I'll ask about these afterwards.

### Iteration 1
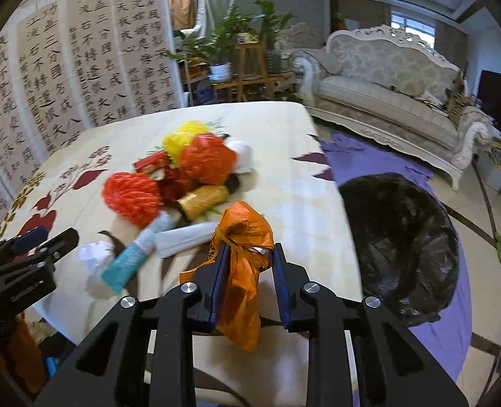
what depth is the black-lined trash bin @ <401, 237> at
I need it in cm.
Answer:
About 32.8 centimetres.
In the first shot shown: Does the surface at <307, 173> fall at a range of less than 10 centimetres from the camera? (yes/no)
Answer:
No.

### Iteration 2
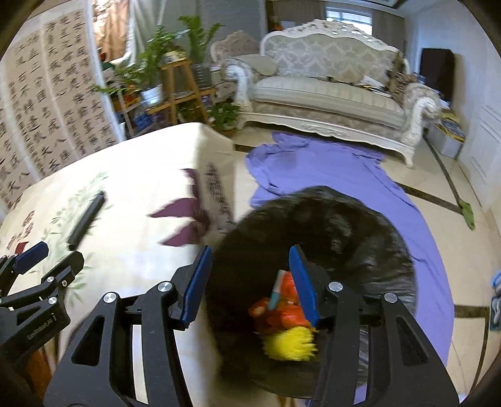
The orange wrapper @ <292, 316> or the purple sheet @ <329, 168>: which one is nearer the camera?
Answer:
The orange wrapper.
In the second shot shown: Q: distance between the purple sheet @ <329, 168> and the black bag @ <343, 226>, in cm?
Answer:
About 104.4 centimetres.
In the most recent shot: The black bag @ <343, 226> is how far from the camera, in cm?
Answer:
About 27.8 centimetres.
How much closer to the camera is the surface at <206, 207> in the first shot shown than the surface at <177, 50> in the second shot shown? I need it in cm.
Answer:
77.2 centimetres.
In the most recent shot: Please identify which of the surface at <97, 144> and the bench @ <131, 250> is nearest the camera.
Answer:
The bench @ <131, 250>.
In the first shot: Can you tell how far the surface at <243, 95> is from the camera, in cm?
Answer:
About 136.1 centimetres.
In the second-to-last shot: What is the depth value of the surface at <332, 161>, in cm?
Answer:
About 128.3 centimetres.
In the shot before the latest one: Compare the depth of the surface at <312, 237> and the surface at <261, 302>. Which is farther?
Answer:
The surface at <312, 237>.
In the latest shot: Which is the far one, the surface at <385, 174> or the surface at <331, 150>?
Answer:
The surface at <331, 150>.
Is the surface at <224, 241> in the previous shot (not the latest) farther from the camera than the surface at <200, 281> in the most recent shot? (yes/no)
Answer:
Yes.
